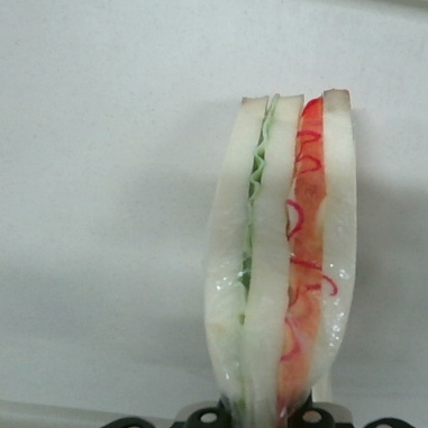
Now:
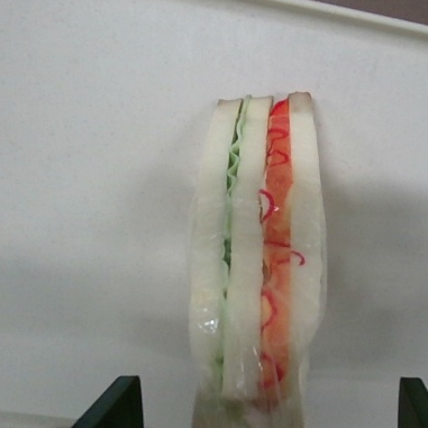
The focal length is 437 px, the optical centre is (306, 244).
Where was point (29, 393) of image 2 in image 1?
[69, 388]
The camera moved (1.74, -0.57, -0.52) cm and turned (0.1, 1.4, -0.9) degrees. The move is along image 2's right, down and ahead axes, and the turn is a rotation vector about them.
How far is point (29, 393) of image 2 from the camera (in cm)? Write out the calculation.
Same point in image 1: (69, 388)
Lens distortion: small
With the camera's turn undone = (69, 388) rotated by (-0.1, -1.4, 0.9) degrees = (53, 387)
Shift in x = 53 - 29 = 24 px
Pixels from centre = 53 - 306 = -253 px
Depth = (focal length · move right - pixels from centre · move ahead) / shift = (437 · 1.74 - (-253) · (-0.52)) / 24 = (760.38 - 131.56) / 24 = 628.82 / 24 = 26.2 cm
